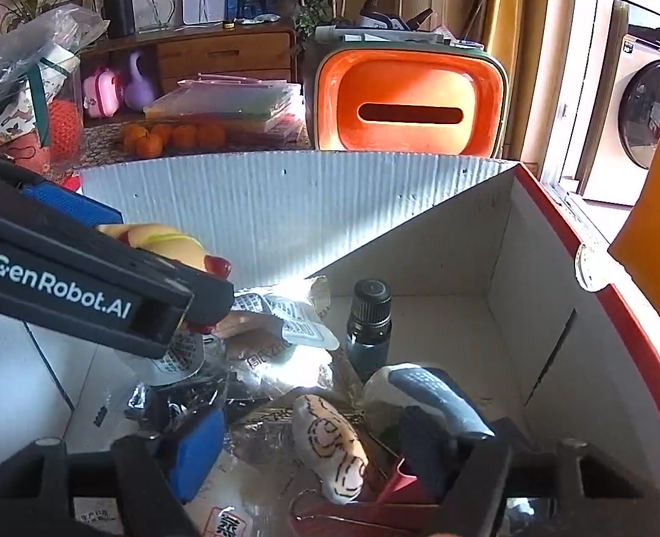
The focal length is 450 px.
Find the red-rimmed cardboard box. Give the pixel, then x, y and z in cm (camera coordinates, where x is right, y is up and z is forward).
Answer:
[602, 356], at (11.7, -3.5, 16.8)

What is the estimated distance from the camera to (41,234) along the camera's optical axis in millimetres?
90

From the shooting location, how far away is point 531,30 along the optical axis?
1.298 m

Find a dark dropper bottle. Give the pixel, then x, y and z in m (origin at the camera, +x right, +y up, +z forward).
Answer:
(369, 320), at (0.020, -0.027, 0.233)

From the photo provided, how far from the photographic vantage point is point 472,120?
0.420 meters

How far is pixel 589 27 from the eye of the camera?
119.9 cm

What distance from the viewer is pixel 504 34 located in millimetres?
1328

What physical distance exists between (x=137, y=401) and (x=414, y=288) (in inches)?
7.89

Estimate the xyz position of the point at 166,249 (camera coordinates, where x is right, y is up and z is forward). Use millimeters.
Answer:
(-63, 8, 168)

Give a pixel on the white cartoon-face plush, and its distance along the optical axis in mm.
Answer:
(331,456), 169 mm

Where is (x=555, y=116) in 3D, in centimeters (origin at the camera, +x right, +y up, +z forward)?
(79.6, 55.0, 141.2)

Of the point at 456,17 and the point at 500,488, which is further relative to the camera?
the point at 456,17

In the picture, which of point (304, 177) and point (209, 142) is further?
point (209, 142)

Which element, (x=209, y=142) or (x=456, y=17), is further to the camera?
(x=456, y=17)

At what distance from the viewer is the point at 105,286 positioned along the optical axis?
10.8 cm

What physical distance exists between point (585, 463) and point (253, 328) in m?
0.167

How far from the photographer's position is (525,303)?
251 mm

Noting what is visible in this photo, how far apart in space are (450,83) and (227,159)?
249 millimetres

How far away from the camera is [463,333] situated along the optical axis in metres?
0.293

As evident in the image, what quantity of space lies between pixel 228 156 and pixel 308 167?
4.7 cm
